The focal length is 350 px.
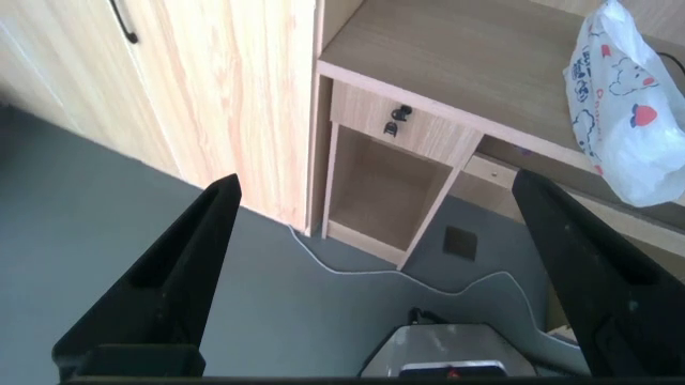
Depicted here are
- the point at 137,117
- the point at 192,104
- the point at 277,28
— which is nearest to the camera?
the point at 277,28

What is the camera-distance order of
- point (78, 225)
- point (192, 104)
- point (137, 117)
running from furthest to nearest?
point (78, 225), point (137, 117), point (192, 104)

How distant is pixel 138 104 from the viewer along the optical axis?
34.76 inches

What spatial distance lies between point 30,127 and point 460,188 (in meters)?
1.570

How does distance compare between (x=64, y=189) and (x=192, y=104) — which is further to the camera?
(x=64, y=189)

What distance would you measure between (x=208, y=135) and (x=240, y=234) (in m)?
0.370

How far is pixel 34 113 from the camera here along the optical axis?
117.0 centimetres

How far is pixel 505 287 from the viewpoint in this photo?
3.625ft

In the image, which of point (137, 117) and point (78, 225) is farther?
point (78, 225)

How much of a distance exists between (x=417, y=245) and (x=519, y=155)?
1.914 ft

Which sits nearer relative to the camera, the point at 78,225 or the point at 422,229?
the point at 422,229

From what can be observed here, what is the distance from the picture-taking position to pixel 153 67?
0.752 meters

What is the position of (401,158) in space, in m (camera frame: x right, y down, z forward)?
(0.205, -0.146, 1.201)

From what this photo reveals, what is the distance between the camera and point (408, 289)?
107.3 centimetres

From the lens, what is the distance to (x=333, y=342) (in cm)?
96.8

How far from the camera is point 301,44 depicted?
0.569 meters

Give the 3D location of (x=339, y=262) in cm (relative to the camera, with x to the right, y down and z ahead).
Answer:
(-0.7, 19.1, 110.0)

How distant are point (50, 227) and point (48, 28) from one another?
0.594 meters

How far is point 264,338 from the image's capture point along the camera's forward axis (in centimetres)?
95.6

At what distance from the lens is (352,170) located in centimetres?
105.1

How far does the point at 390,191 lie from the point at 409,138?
1.594ft

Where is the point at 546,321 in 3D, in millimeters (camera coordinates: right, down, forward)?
(612, 359, 1048)

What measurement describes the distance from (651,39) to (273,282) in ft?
3.587
